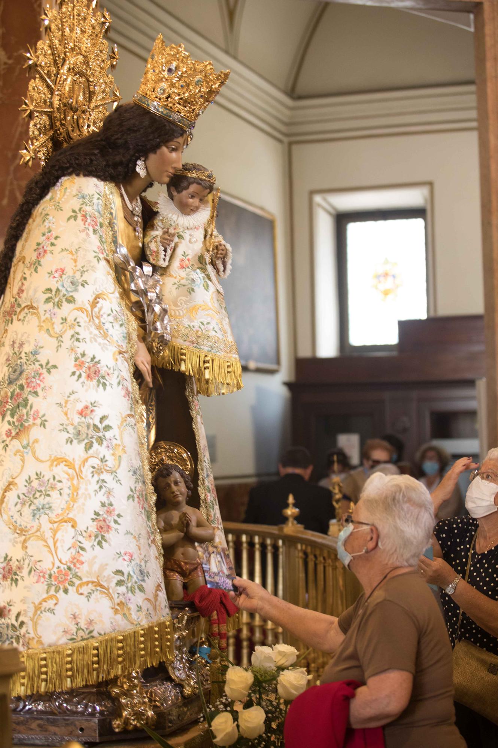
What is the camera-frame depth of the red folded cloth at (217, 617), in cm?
387.3
